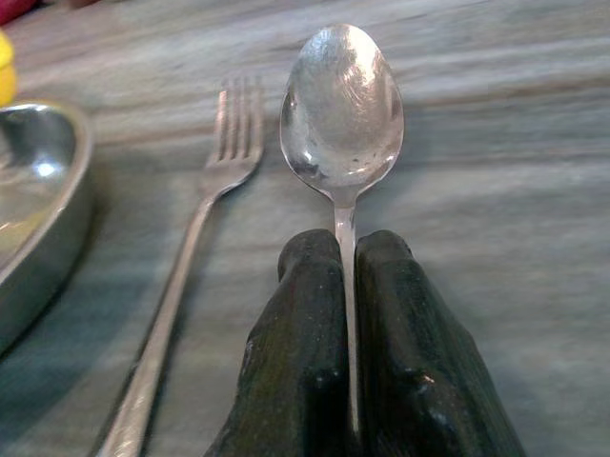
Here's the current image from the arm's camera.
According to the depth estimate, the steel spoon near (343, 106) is 12.5 centimeters from the camera.
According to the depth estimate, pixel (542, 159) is 10.7 centimeters from the camera.
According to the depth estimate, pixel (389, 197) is 10.9 centimeters from the camera.
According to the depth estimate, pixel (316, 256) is 8.8 centimeters from the camera.
